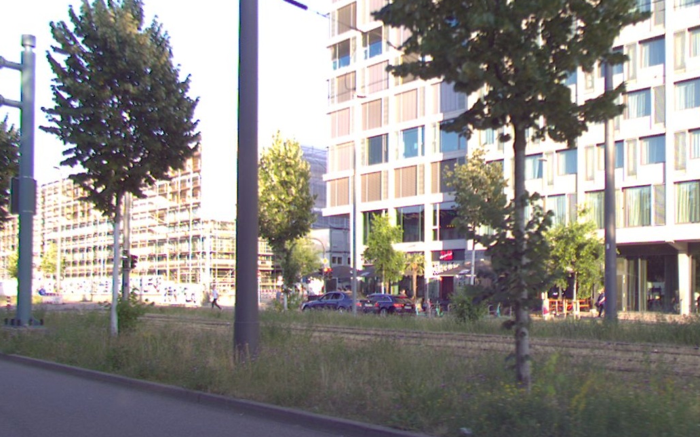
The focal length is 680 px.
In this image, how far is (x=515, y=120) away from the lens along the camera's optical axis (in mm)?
6626

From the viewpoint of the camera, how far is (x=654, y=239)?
121 feet

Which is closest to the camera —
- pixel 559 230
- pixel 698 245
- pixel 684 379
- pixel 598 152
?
pixel 684 379

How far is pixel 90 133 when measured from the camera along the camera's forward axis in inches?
586

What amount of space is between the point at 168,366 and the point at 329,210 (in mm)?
53665

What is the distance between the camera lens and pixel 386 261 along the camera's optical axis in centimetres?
4507

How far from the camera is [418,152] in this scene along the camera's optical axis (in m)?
55.4

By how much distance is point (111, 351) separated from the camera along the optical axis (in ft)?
37.5

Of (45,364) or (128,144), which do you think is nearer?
(45,364)

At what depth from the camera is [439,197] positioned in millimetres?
52992

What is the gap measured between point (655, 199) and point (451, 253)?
17.6 metres

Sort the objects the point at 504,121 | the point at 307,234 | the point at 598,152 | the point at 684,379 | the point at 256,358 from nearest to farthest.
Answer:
the point at 504,121, the point at 684,379, the point at 256,358, the point at 307,234, the point at 598,152

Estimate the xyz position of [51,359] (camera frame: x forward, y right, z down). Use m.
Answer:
(13.00, -5.37, 2.53)

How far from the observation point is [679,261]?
37575mm

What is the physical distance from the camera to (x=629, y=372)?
27.5ft

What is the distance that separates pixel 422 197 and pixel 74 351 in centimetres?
4347

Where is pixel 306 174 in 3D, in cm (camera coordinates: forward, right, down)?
(2927, -173, -179)

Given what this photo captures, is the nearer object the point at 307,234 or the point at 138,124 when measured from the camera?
the point at 138,124

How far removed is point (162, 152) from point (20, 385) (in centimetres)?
569

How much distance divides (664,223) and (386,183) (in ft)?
84.4

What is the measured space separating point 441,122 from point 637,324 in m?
12.0

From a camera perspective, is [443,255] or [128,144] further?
[443,255]

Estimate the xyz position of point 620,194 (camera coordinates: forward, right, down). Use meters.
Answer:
(39.01, 16.19, -1.44)
